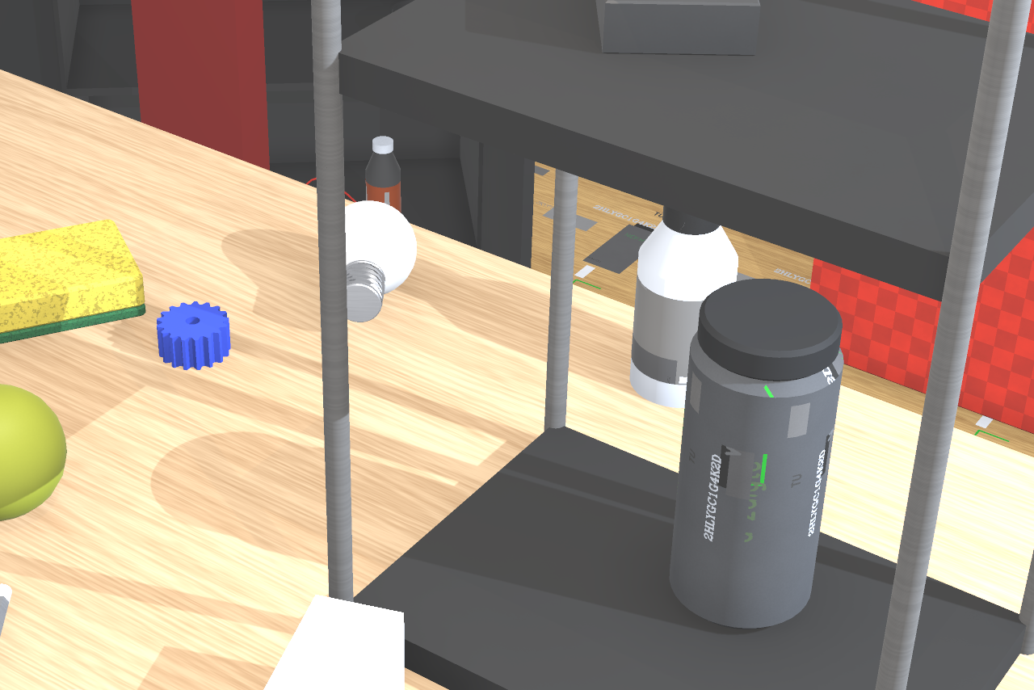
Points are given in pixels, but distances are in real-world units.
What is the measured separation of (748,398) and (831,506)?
0.198 meters

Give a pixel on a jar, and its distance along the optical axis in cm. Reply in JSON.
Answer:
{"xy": [755, 452], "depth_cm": 84.7}

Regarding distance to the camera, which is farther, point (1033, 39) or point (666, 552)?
point (666, 552)

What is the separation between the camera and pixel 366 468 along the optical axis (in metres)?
1.028

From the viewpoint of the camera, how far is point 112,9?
297.2 centimetres

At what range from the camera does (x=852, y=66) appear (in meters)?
0.760

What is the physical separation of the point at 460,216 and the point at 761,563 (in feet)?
7.180

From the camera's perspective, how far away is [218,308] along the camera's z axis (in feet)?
3.648

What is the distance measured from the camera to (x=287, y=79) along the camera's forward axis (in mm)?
2798

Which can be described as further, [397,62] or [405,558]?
[405,558]

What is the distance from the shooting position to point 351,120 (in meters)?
3.138

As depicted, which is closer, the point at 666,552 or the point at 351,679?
the point at 351,679

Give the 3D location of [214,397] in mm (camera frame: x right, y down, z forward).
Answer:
(-160, 28, 1075)

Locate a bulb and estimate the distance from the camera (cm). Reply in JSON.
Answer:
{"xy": [376, 255], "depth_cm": 112.2}

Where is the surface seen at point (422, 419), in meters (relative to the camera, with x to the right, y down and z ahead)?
(-0.050, 0.039, 1.064)

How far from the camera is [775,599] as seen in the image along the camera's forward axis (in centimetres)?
89.3

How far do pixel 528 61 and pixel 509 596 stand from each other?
276 mm

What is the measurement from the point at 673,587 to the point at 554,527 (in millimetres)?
74

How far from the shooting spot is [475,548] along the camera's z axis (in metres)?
0.951
